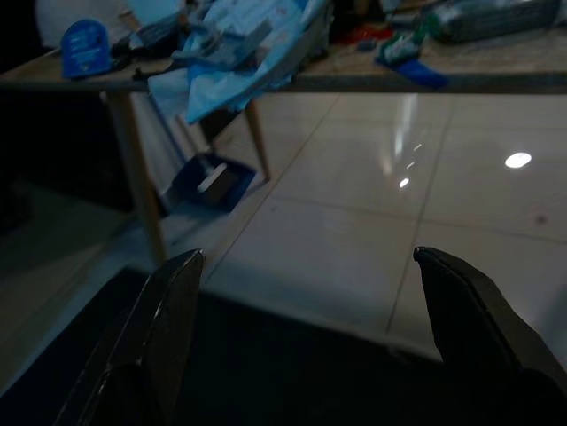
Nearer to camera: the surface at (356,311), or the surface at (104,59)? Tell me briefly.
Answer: the surface at (104,59)
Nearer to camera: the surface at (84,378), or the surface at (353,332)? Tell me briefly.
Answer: the surface at (84,378)
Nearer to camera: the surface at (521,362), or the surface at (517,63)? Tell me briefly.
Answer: the surface at (521,362)
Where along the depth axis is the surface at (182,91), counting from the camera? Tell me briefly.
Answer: Estimated at 429 millimetres.
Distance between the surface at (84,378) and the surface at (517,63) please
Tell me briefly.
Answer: Roughly 329 millimetres in a straight line.
